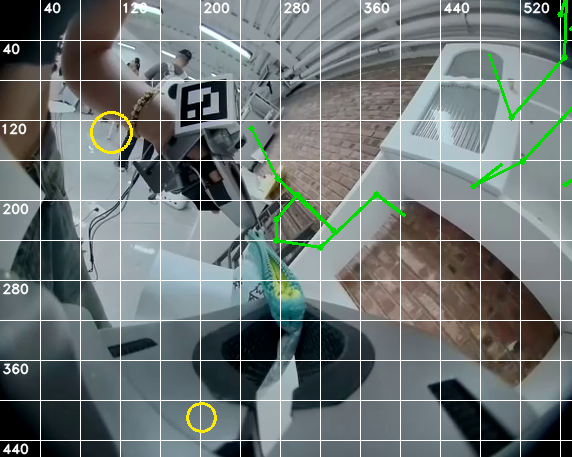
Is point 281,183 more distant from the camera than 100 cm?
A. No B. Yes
B. Yes
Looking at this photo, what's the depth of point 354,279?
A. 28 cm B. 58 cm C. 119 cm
B. 58 cm
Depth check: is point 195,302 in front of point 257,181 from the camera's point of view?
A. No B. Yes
B. Yes
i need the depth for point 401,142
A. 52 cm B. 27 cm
B. 27 cm
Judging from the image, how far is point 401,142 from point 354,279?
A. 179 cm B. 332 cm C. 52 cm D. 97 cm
C. 52 cm
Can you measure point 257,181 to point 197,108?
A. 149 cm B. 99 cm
A. 149 cm
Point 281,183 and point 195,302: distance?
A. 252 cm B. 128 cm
B. 128 cm
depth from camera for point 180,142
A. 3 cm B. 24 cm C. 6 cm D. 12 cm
D. 12 cm
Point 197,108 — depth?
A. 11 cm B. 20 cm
A. 11 cm
